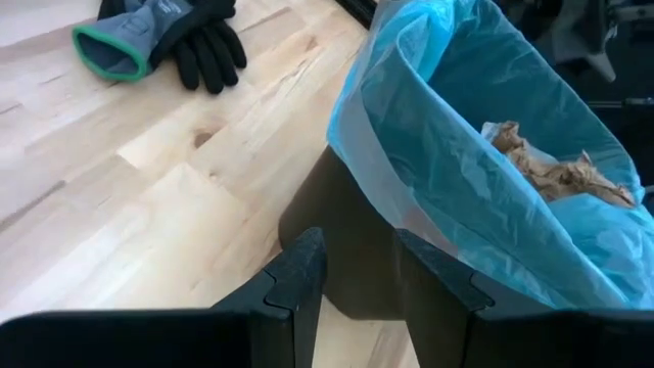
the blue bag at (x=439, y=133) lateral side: Right.
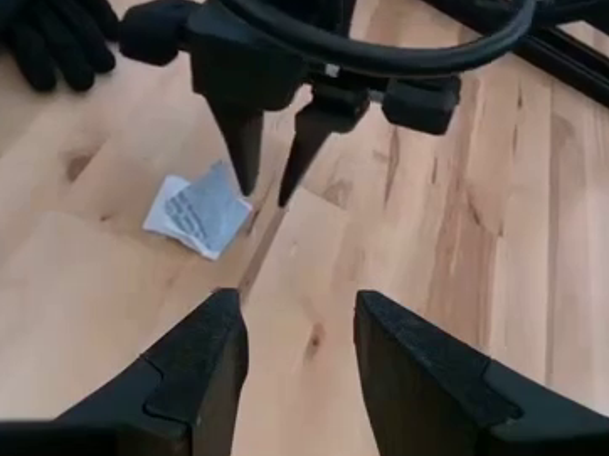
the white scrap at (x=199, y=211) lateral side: Left.
